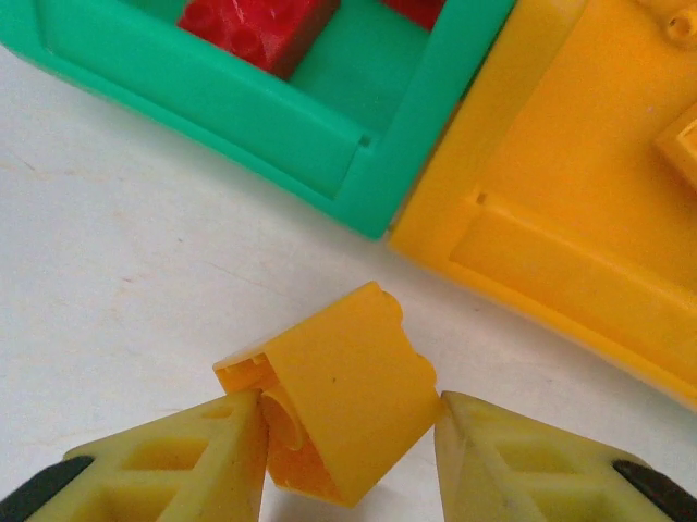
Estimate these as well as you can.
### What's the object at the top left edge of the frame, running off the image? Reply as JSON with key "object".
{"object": "green bin"}

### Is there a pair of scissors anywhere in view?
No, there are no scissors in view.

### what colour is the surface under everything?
Off-white

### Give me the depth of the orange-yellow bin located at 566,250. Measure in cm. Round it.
I'd say 10 cm.

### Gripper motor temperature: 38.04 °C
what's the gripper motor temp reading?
38.04 °C

